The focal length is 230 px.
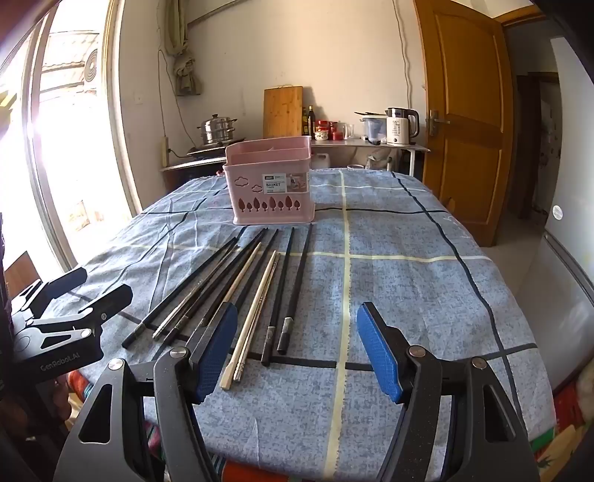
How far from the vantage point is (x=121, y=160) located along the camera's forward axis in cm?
112.9

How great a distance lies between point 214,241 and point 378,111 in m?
1.661

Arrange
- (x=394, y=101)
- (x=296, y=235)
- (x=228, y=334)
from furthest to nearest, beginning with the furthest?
(x=394, y=101) > (x=296, y=235) > (x=228, y=334)

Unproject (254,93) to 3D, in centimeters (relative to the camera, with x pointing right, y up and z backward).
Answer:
(-32.6, 123.7, -149.9)

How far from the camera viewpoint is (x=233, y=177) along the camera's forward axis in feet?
1.185

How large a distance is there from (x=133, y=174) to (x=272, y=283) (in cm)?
152.5

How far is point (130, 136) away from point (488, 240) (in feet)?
9.198

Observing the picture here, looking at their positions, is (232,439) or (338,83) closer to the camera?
(232,439)

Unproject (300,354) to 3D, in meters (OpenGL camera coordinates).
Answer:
(0.004, -0.088, -0.178)

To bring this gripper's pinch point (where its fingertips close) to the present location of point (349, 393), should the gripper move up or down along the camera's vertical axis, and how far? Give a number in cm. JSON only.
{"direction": "down", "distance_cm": 7.1}

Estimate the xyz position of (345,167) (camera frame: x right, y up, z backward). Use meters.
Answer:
(0.387, 0.636, -1.676)

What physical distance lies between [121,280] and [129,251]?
9.9 cm

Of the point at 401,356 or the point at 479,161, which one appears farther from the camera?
the point at 479,161

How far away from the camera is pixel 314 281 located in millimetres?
256

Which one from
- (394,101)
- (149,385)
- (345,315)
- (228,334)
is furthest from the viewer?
(394,101)

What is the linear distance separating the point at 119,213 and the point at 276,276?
1.760 m

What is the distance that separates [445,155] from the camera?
1177mm

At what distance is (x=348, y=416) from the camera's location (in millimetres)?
126

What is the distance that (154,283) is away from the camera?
270 millimetres

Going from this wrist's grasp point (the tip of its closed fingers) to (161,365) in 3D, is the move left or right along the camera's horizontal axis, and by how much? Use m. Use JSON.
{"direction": "left", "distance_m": 0.048}

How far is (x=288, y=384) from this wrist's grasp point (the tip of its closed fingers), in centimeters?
7.3

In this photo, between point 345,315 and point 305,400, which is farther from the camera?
point 345,315

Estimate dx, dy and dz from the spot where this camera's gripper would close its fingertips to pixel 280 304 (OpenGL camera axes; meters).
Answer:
(-0.016, -0.021, -0.102)

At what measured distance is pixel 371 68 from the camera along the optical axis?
1238 millimetres

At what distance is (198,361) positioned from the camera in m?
0.069

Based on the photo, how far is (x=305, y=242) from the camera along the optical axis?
0.326 meters

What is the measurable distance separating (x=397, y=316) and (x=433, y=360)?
14.6 cm
